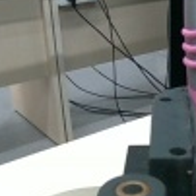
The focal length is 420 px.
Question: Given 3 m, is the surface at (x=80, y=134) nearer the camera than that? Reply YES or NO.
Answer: YES.

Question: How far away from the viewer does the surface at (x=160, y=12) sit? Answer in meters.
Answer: 1.952 m.

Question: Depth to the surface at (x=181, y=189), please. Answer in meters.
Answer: 0.076 m.

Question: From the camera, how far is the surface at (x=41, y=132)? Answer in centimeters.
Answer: 214.6 cm.

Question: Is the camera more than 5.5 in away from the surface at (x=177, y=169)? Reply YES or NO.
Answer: NO.

